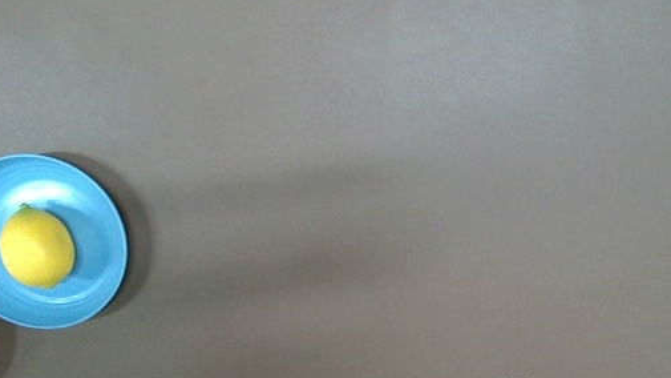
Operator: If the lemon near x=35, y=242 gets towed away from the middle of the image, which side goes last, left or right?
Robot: Right
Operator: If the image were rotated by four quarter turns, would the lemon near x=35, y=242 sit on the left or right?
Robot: Left
